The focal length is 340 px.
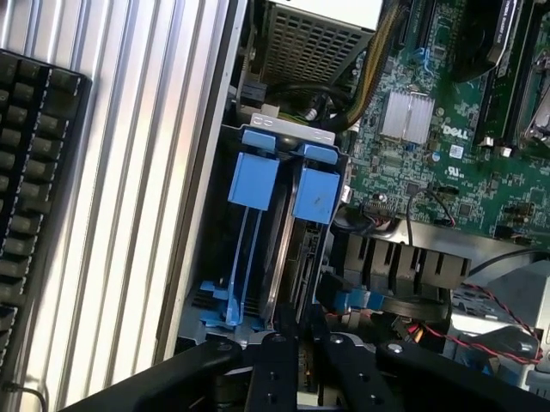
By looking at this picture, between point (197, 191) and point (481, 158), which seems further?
point (481, 158)

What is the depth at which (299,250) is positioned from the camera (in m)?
0.18

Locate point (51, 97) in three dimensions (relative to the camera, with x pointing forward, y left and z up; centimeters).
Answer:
(28.2, 18.7, 9.5)

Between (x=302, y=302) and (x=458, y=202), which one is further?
(x=458, y=202)

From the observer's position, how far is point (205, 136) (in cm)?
15.7

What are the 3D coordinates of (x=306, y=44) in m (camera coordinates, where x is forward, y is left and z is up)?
(0.193, -0.018, 0.095)

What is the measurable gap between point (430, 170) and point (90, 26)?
349 millimetres

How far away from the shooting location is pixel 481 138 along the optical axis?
31.9 cm

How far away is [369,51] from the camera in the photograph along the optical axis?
23.5cm

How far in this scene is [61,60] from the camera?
0.31 m

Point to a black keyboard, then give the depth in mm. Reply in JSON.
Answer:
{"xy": [34, 172], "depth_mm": 278}

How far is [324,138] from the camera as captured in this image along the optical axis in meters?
0.17

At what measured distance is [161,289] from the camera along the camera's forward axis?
336 millimetres

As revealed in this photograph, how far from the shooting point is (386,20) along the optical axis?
0.23 m

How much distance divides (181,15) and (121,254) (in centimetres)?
23.7

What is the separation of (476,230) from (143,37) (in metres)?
0.38

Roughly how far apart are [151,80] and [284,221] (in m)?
0.22

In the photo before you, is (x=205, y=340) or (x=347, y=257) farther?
(x=347, y=257)
